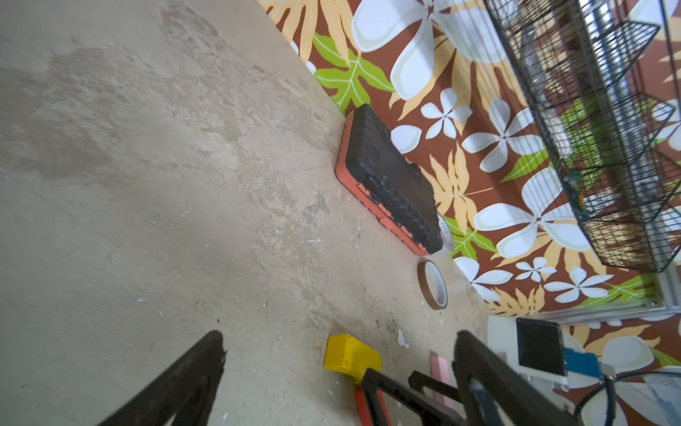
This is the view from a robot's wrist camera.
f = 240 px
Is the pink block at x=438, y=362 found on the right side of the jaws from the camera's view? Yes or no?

yes

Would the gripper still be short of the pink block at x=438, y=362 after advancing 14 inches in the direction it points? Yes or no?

no

